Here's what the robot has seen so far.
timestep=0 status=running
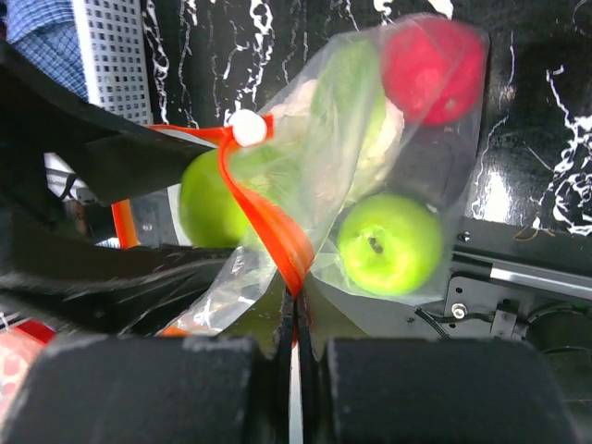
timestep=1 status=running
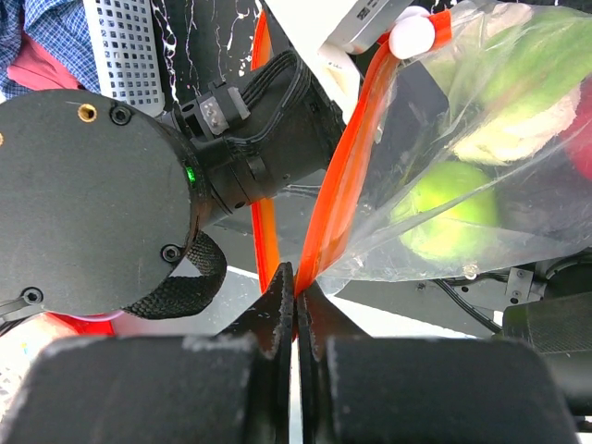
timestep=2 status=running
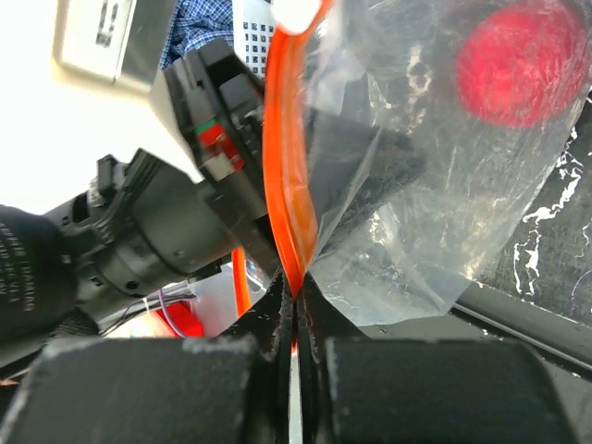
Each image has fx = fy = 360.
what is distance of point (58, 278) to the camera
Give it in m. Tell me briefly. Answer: Around 0.142 meters.
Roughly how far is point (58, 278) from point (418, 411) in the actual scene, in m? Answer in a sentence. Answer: That's roughly 0.154 meters.
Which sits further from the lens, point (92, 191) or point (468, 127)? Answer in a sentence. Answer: That would be point (468, 127).
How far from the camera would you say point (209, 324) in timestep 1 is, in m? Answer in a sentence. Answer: It's about 0.609 meters away.
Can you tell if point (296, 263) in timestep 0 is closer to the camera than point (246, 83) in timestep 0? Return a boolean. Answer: True
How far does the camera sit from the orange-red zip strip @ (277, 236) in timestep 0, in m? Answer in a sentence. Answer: It's roughly 0.126 meters from the lens.
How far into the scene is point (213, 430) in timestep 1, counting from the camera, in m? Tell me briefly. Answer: 0.028 meters from the camera.
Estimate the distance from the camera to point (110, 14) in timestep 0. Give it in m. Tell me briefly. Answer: 0.380 meters or so.
